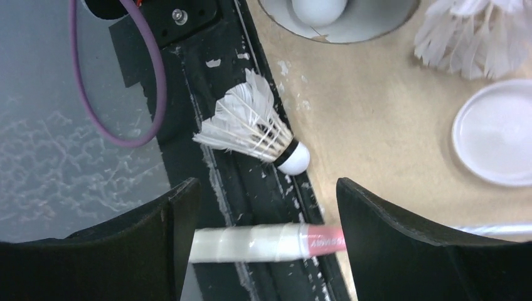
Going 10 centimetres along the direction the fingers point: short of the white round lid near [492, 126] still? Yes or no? no
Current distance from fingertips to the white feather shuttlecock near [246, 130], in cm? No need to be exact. My estimate: 5 centimetres.
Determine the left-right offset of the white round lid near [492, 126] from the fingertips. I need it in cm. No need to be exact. 15 centimetres to the right, approximately.
